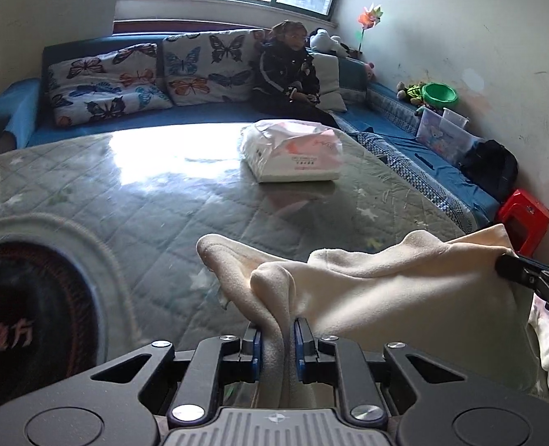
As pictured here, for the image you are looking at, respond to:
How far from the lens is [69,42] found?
46.29 inches

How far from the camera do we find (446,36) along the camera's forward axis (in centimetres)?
167.7

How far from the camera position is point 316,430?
0.172ft

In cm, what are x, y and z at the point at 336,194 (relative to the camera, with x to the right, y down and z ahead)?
(8.2, -3.8, 40.1)

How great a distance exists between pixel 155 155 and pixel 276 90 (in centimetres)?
141.4

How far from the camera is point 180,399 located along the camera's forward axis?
63 mm

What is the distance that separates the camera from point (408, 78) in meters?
2.090

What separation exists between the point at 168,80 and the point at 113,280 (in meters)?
1.592

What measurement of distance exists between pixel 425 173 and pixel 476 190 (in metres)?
0.368

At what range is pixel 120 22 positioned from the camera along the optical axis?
1584 mm

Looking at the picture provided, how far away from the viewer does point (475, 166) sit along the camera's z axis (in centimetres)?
156.8

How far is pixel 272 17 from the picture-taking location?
7.507 feet

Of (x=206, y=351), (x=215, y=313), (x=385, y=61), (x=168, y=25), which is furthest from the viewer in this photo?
(x=385, y=61)

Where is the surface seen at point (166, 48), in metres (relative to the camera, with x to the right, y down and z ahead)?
(-0.589, -0.975, 1.416)

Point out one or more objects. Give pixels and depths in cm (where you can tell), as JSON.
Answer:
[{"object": "cream garment", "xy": [392, 290], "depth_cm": 18.0}, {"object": "red stool", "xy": [526, 218], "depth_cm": 126.7}, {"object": "pink-and-white tissue pack", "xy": [295, 156], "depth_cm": 38.4}, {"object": "round dark inset", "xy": [8, 331]}, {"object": "quilted table", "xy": [177, 208], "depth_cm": 31.4}]

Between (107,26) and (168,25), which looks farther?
(168,25)

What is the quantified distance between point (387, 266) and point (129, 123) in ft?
4.469

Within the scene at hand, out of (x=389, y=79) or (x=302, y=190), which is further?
(x=389, y=79)
